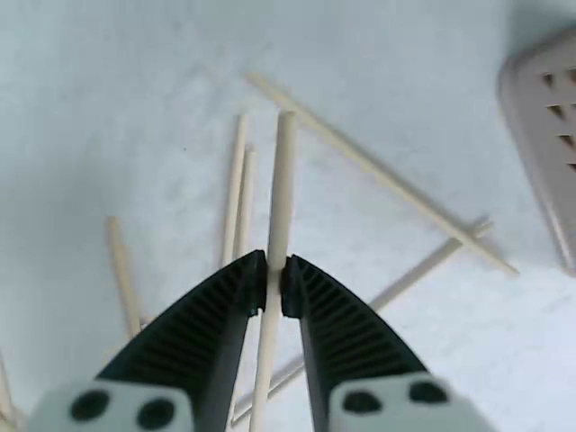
> I need the actual distance from point column 335, row 352 to the basket @ column 544, row 145, not the on-screen one.
A. 5.9 inches B. 2.9 inches C. 4.1 inches D. 8.4 inches
D
> I need the actual distance from point column 150, row 245 to point column 54, row 160, not the on-screen one.
A. 1.3 inches B. 2.7 inches
B
> I need the actual distance from point column 57, row 268 to point column 261, row 263, not the on-screen one.
A. 3.3 inches B. 6.1 inches C. 11.5 inches
B
> I need the actual distance from point column 186, row 238 to point column 371, row 34, not the on-screen one.
A. 6.3 inches B. 1.5 inches C. 0.8 inches D. 3.1 inches
A
